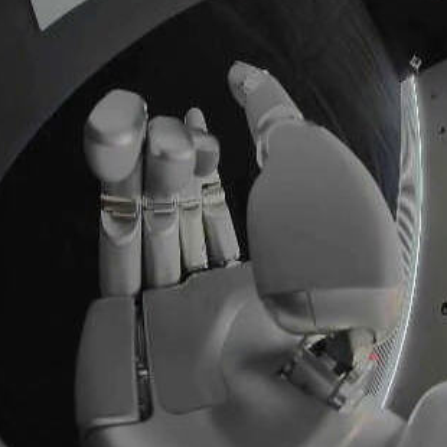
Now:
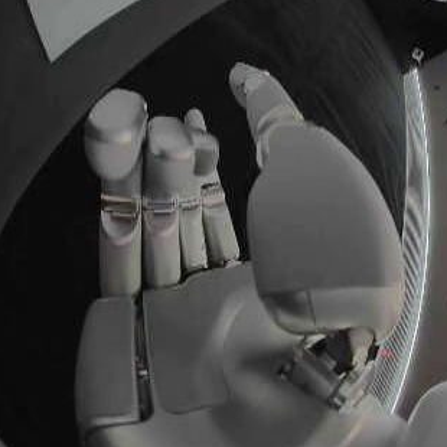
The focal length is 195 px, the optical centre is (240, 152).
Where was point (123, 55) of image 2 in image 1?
[116, 33]
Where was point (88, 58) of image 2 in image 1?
[80, 32]
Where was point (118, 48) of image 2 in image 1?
[112, 25]
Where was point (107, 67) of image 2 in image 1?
[99, 43]
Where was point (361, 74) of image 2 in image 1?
[358, 77]
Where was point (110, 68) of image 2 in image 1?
[102, 45]
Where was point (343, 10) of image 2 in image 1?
[343, 13]
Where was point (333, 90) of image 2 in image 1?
[330, 90]
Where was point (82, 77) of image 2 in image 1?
[74, 51]
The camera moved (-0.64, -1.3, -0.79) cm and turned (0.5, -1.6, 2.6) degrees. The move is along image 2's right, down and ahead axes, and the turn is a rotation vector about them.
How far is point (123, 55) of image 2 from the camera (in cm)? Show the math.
Same point in image 1: (116, 33)
Lens distortion: too large to triangulate
Depth ≈ 23.7 cm
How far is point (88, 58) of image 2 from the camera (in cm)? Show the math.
Same point in image 1: (80, 32)
Lens distortion: too large to triangulate
Depth ≈ 17.7 cm
